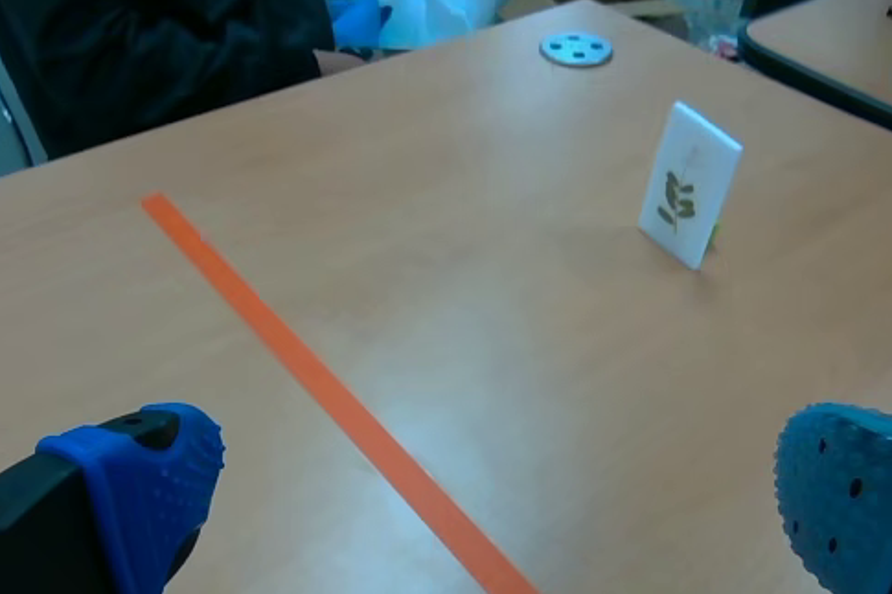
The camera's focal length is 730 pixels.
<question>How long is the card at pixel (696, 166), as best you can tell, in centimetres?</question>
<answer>about 8.8 centimeters</answer>
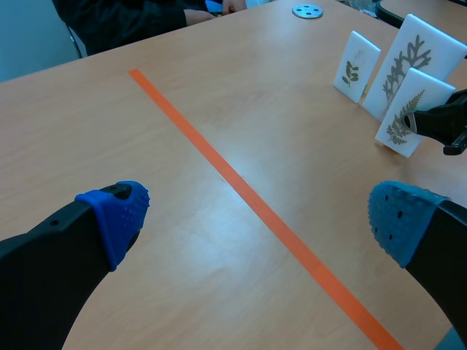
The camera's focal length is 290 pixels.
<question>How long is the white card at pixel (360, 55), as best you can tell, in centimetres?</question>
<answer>about 8.6 centimeters</answer>
